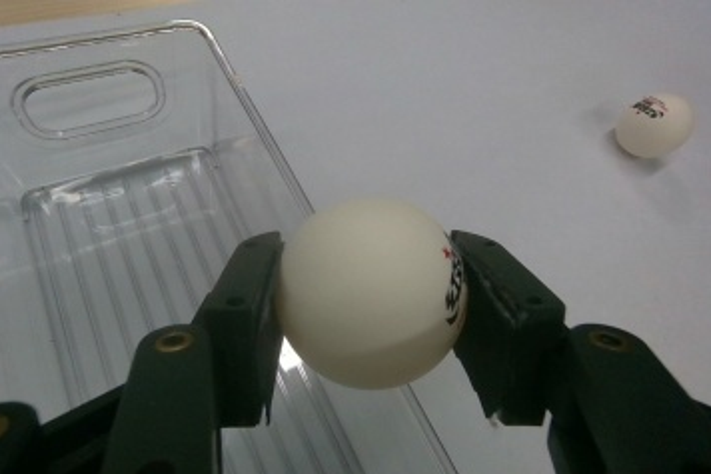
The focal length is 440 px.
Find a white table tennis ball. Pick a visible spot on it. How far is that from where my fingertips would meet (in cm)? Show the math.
Where the fingertips would meet: at (360, 269), depth: about 11.4 cm
White table tennis ball: at (654, 127), depth: about 25.9 cm
Ahead = object depth - fingertip depth = 25.9 - 11.4 = 14.5 cm
Right of the fingertips: about 18.9 cm
Down from the fingertips: about -7.6 cm
Total distance = sqrt(ahead^2 + right^2 + down^2) = sqrt(14.5^2 + 18.9^2 + (-7.6)^2) = 25.0 cm
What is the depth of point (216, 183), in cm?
22.3
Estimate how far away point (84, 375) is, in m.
0.17
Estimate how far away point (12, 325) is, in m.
0.17
